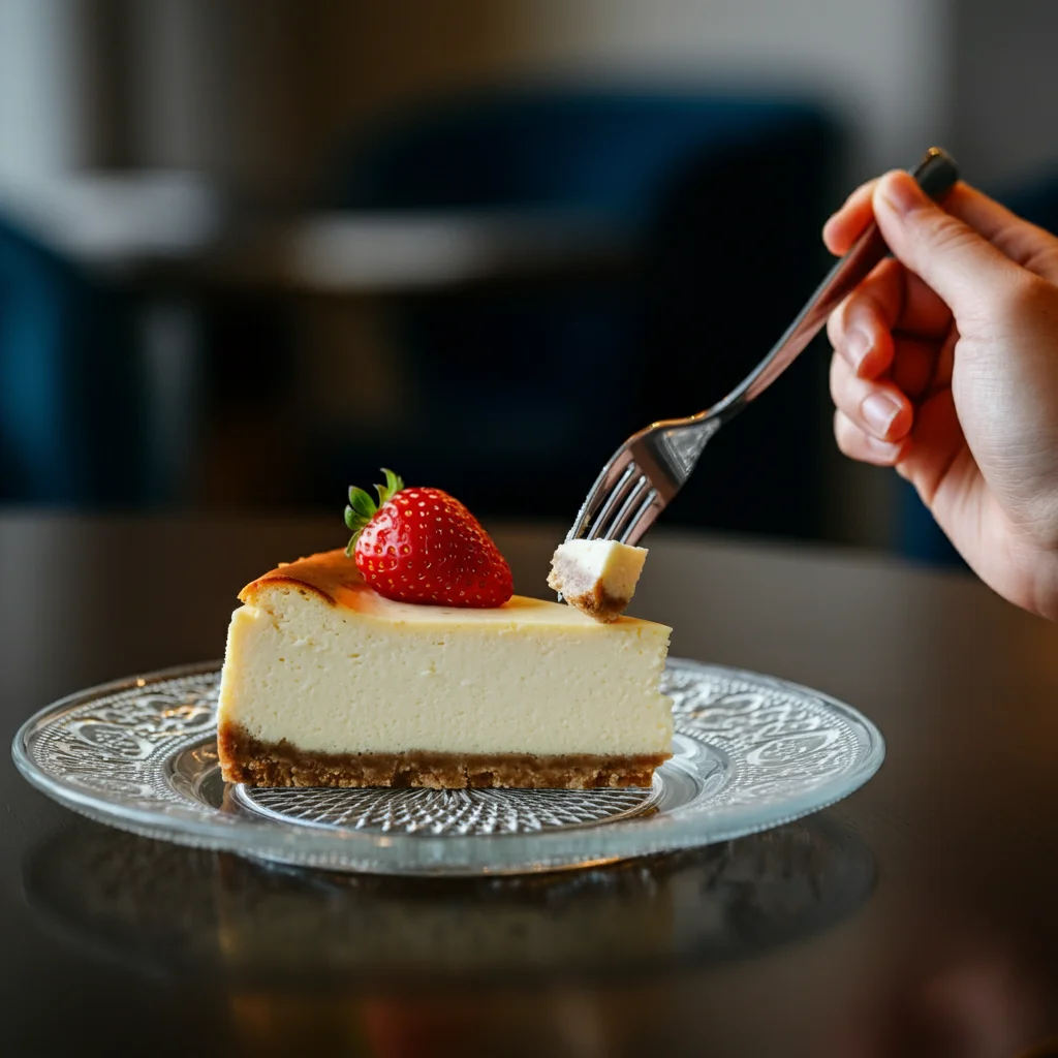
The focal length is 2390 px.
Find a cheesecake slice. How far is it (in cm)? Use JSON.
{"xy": [434, 690], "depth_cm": 56.2}
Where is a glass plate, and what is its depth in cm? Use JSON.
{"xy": [450, 830], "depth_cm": 50.0}
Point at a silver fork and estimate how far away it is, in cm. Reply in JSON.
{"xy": [690, 436], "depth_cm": 64.5}
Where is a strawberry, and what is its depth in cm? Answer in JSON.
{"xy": [424, 548], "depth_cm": 55.8}
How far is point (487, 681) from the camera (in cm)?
56.3
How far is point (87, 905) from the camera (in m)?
0.46
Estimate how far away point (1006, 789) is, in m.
0.54
